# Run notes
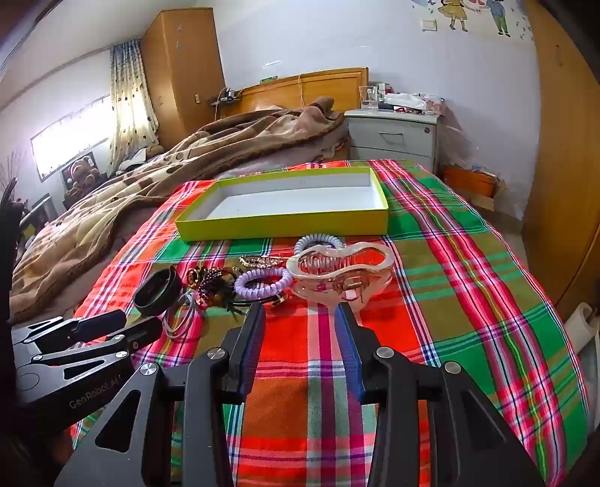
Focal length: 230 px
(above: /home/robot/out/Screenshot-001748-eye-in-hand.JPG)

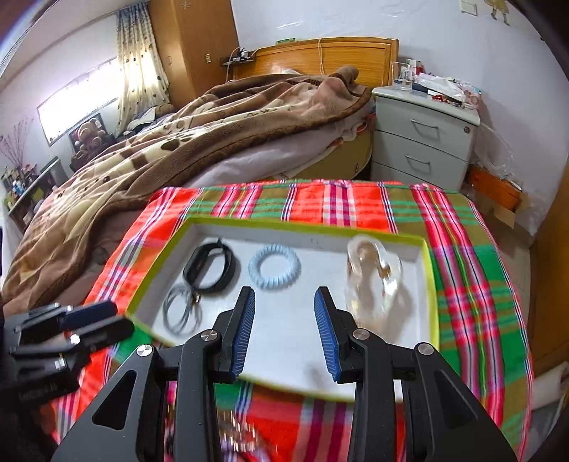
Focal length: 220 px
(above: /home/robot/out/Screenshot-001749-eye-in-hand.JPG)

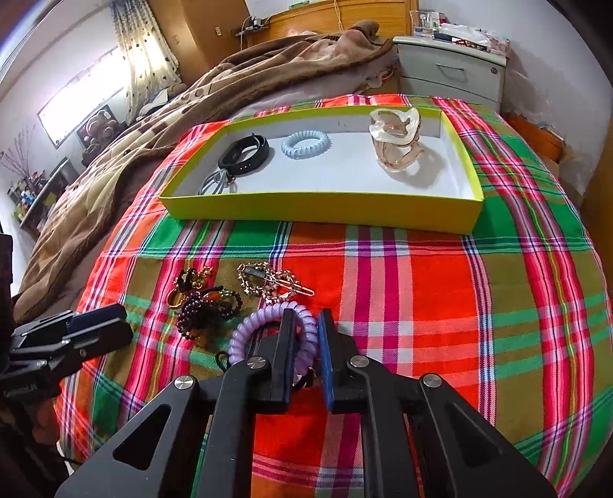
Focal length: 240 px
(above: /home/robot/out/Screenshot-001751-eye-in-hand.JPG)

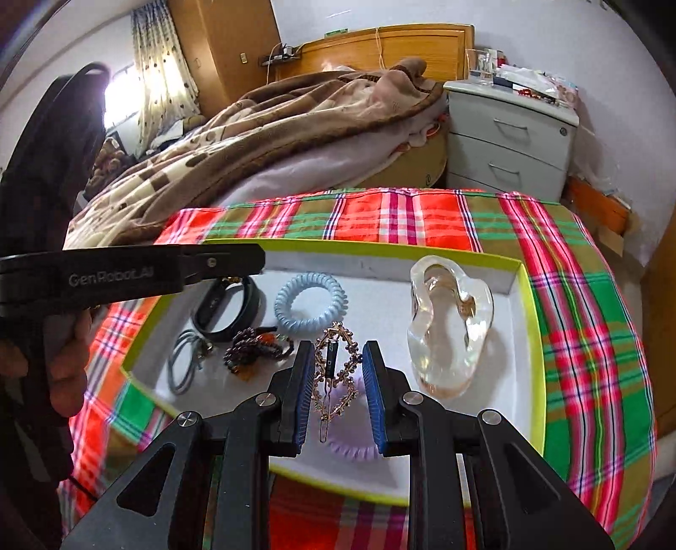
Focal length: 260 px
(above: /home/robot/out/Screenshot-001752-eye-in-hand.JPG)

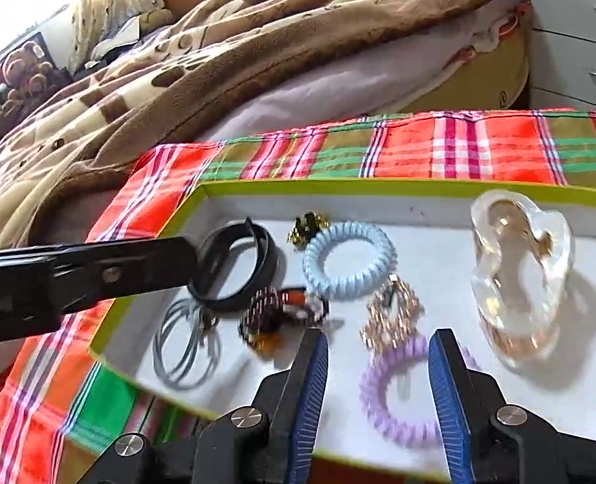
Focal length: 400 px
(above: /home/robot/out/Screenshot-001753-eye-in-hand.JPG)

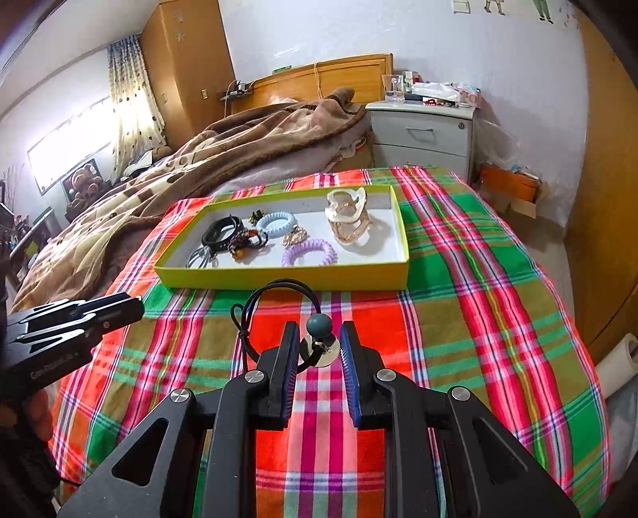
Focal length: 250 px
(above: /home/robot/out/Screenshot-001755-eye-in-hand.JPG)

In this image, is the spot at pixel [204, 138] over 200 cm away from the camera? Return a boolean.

False

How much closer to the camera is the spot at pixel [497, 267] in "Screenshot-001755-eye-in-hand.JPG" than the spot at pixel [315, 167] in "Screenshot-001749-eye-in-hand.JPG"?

45.8 cm.

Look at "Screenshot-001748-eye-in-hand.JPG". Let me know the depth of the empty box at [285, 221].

25.9 cm.

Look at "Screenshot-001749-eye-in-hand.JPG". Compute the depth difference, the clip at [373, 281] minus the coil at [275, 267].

-6.4 cm.

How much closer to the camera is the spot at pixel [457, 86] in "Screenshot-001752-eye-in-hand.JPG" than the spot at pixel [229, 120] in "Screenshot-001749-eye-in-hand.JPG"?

29.1 cm.

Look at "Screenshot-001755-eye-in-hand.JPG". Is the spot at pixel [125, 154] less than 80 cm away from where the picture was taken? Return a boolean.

False

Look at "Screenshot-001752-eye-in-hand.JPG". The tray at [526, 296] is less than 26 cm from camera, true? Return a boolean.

True

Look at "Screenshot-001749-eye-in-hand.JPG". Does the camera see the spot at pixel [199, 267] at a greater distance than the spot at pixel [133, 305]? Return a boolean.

True

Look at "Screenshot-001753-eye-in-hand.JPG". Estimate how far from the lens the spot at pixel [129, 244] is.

13.6 cm.

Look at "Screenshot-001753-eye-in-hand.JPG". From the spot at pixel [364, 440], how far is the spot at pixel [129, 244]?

12.4 cm.

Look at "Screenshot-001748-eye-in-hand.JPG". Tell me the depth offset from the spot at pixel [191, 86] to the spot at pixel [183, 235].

-123.5 cm.

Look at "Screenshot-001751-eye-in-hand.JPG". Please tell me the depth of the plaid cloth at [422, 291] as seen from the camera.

12.7 cm.

